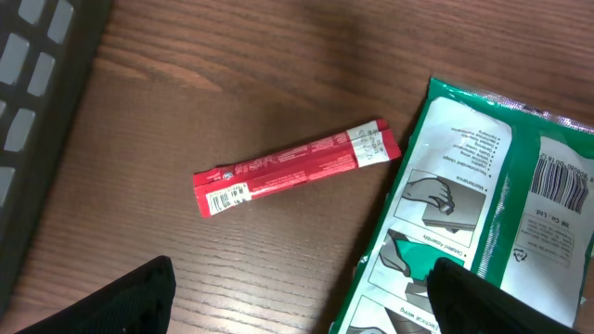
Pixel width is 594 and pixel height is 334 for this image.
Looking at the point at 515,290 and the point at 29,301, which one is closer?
the point at 515,290

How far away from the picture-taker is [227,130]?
9.35 inches

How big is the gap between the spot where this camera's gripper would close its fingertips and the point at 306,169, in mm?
134

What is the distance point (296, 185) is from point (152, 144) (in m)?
0.12

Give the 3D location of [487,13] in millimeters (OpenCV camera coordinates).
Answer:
(160, -130, 253)

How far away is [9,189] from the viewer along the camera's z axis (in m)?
0.18

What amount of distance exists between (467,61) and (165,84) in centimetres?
24.7

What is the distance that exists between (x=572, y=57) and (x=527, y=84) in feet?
0.15

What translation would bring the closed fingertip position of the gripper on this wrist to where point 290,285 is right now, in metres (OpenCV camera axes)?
(-0.005, 0.056, 0.133)

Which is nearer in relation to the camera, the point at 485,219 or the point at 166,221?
the point at 485,219

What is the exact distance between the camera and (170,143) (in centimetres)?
23.5

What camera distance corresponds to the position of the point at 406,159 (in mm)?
223

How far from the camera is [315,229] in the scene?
0.761 ft

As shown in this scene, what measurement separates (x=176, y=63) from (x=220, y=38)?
0.04m

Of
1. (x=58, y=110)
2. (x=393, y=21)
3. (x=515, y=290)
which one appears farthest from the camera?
(x=393, y=21)

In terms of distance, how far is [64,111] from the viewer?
219 millimetres

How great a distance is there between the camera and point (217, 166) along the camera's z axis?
0.23 meters

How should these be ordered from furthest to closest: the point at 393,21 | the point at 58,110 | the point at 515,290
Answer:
the point at 393,21
the point at 58,110
the point at 515,290

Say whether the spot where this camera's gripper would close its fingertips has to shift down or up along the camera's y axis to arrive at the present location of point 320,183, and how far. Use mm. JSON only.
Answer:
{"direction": "up", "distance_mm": 21}

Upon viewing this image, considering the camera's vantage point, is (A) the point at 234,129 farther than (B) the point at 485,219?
Yes

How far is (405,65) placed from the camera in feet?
0.81

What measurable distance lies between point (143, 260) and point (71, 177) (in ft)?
0.28

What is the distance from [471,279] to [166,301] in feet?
0.29

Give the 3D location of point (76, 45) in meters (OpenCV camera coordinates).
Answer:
(-0.157, -0.086, 0.211)

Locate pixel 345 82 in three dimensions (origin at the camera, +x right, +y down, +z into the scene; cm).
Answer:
(3.8, -6.9, 24.4)

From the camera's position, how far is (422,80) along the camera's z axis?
9.68 inches

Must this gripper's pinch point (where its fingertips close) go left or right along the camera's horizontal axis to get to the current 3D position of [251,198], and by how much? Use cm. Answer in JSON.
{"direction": "left", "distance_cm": 3.4}
